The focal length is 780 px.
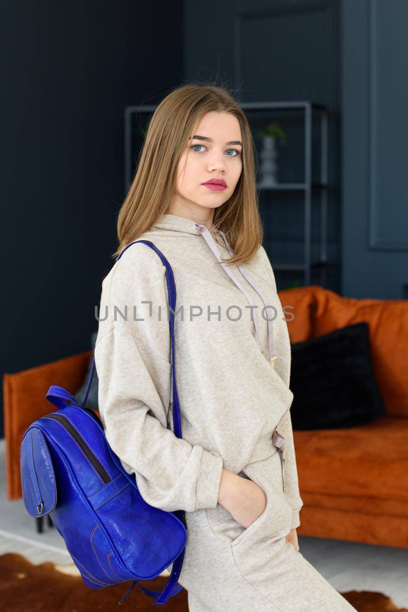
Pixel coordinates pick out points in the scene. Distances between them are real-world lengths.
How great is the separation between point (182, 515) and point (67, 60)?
360cm

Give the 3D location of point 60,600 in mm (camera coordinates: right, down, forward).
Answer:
(-423, 869, 2279)

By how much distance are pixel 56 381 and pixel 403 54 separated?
7.79ft

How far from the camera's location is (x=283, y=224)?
4788mm

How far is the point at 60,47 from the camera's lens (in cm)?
418

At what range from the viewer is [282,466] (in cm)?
121

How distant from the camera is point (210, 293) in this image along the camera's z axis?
44.4 inches

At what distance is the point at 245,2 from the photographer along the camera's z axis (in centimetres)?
481

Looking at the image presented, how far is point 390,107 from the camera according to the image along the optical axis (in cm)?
395

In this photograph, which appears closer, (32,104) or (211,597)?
(211,597)

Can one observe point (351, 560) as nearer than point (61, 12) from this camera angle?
Yes

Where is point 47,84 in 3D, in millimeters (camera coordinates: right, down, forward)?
(-834, -1174, 4118)

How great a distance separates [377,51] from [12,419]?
2.58 m

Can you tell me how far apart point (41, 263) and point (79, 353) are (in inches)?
23.8

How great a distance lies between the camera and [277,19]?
4722 millimetres

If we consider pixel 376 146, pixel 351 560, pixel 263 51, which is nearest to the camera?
pixel 351 560

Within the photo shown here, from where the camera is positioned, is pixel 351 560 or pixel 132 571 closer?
pixel 132 571

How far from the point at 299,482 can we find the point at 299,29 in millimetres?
3118

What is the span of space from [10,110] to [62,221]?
66 centimetres

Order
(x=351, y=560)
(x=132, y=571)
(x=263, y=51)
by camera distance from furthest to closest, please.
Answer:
(x=263, y=51)
(x=351, y=560)
(x=132, y=571)

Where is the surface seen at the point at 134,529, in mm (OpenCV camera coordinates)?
(-96, 307, 1062)

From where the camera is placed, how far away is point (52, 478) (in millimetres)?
1092

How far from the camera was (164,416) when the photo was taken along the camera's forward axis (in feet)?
3.66
